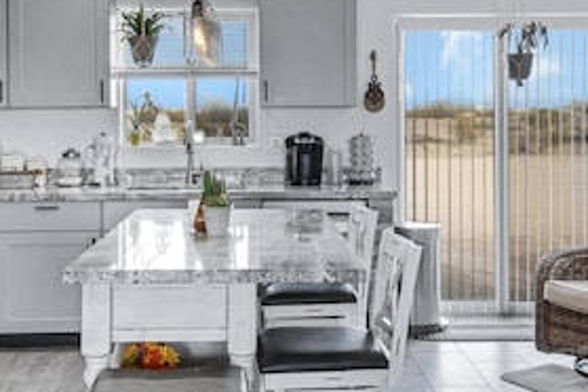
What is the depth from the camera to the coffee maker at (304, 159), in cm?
555.9
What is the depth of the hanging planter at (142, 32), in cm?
511.3
